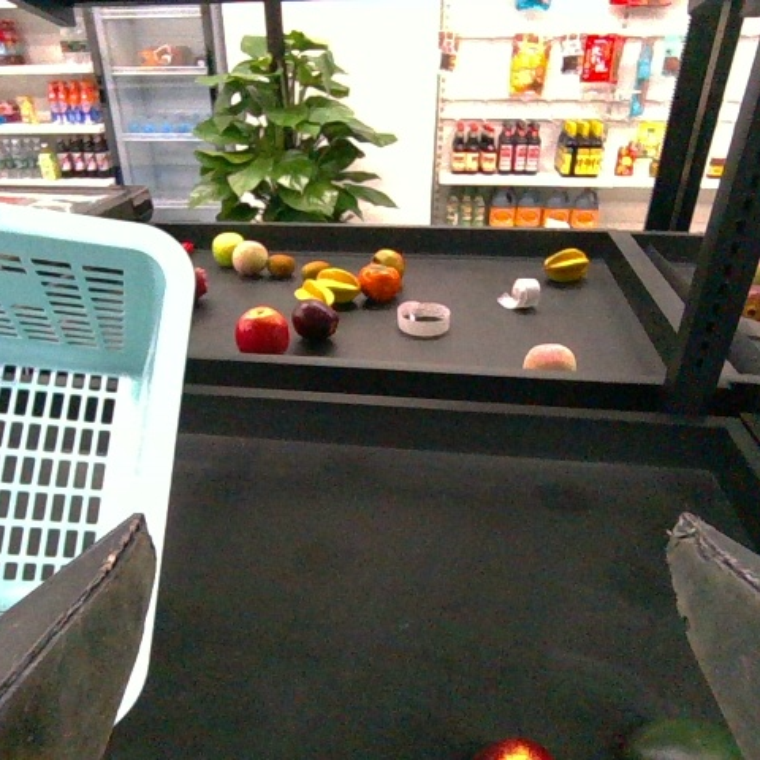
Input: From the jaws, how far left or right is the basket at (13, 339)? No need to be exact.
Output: My estimate is 10 in left.
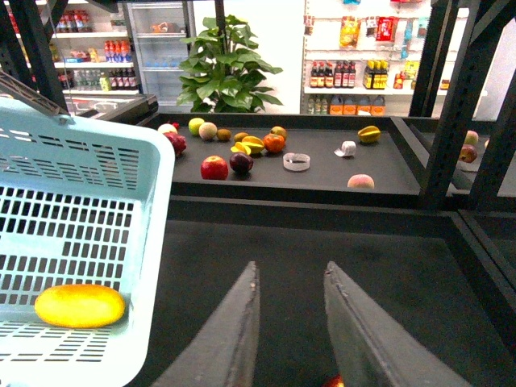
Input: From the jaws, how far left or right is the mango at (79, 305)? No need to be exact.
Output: My estimate is 10 in left.
